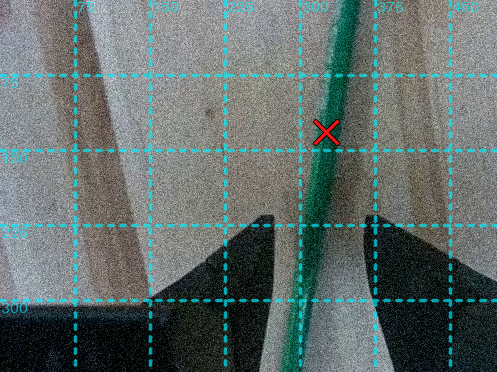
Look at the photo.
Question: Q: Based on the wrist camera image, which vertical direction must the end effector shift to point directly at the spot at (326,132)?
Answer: up

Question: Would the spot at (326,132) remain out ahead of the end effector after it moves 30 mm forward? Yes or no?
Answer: no

